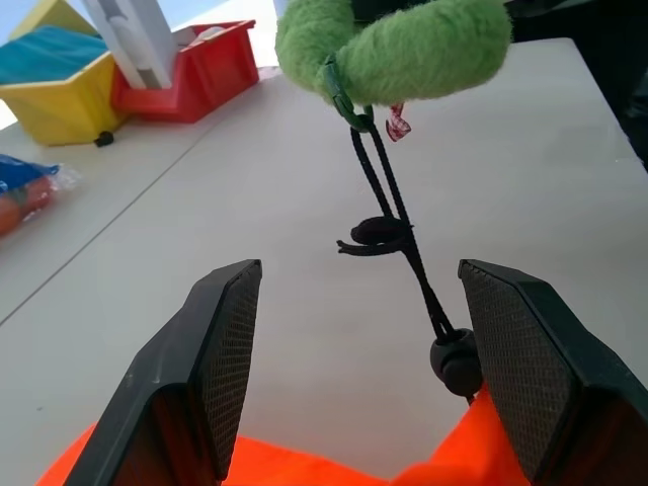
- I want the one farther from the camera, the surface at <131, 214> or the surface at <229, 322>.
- the surface at <131, 214>
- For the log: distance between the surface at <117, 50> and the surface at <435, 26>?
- 47.4 centimetres
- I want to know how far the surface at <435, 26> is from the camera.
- 8.9 centimetres
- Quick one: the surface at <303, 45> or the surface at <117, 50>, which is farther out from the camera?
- the surface at <117, 50>
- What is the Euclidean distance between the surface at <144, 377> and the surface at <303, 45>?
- 9.6 centimetres
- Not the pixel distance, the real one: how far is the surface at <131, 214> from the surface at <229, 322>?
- 30.0 centimetres
